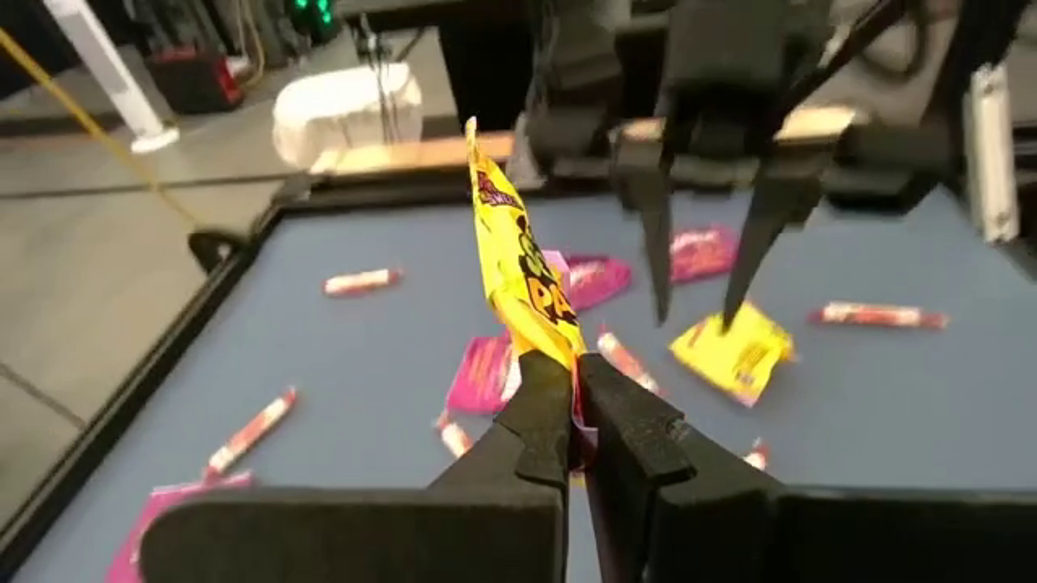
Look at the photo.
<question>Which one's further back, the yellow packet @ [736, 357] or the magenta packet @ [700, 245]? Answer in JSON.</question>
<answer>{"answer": "magenta packet"}</answer>
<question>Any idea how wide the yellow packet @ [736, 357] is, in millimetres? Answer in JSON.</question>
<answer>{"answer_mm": 64}</answer>
